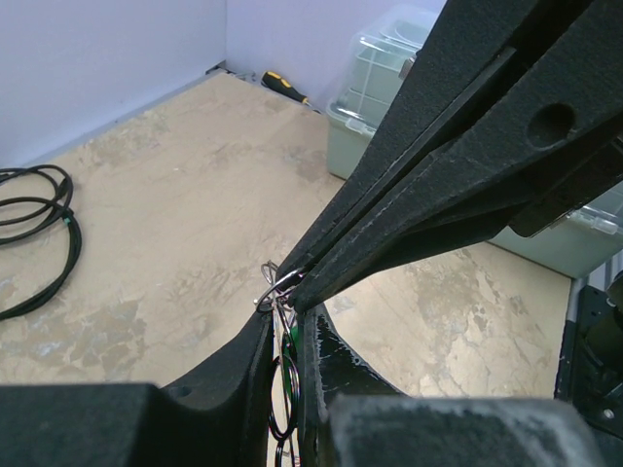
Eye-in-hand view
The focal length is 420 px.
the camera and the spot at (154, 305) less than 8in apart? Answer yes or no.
No
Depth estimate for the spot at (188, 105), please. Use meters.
Approx. 0.739m
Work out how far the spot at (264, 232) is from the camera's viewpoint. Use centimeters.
Approx. 55.3cm
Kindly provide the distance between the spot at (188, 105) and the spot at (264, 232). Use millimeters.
Approx. 329mm
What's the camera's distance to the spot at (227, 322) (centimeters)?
Approx. 45.3cm
